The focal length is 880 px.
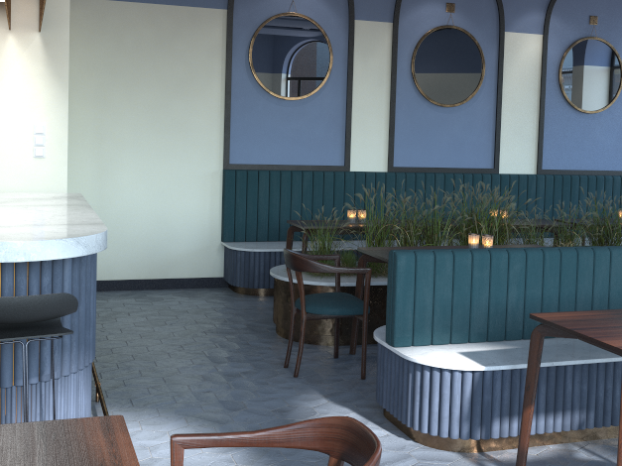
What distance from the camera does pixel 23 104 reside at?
6390mm

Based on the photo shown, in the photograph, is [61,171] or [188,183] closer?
[61,171]

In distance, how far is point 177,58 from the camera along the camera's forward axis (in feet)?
27.1

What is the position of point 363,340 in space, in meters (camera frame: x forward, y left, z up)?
(5.57, -0.33, -0.67)

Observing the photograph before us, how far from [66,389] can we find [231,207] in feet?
15.4

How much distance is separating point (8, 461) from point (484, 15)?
799 centimetres

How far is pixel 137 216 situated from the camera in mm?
8326

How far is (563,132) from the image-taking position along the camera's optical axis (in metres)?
9.64

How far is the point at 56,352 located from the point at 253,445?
1.64 meters

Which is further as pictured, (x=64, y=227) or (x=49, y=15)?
(x=49, y=15)

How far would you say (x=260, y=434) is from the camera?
248cm

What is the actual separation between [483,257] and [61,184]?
3.36 m

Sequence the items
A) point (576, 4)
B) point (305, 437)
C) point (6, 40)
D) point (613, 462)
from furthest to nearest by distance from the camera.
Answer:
point (576, 4) > point (6, 40) > point (613, 462) > point (305, 437)

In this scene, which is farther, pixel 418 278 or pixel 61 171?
pixel 61 171

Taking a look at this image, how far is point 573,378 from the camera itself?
4.46 m

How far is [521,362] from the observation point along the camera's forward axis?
14.3 feet

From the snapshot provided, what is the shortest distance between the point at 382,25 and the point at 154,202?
9.51 ft

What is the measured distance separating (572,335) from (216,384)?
7.71ft

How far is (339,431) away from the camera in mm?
2428

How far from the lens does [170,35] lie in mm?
8207

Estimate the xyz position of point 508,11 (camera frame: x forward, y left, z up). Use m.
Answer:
(9.25, -2.12, 2.38)

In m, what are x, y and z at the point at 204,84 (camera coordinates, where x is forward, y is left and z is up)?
(8.36, 1.01, 1.41)

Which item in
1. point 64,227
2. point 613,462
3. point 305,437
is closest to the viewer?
point 305,437
